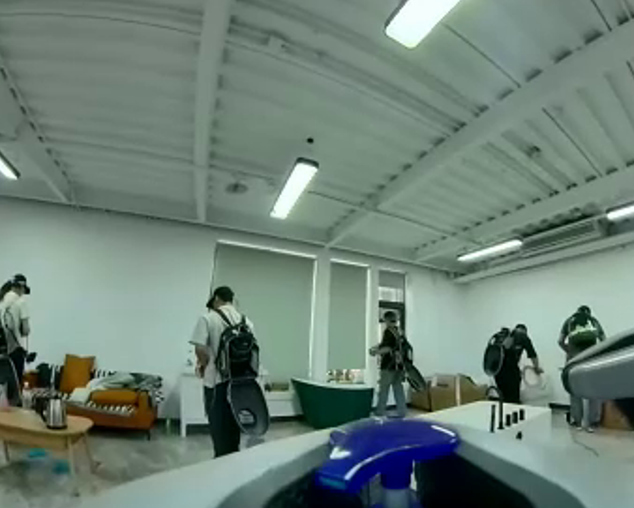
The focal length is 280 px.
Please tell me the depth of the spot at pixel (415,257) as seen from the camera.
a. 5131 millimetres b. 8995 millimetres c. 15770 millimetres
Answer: a
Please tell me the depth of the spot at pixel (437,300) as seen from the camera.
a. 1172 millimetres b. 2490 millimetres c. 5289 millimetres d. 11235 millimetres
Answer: c
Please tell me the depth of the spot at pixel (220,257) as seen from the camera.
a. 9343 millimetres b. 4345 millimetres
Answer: b
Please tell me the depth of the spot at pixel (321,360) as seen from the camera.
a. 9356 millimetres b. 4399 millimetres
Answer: b
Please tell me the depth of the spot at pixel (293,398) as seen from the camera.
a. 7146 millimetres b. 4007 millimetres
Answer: b
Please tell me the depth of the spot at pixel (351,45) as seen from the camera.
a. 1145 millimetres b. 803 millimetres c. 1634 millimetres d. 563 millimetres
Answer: c
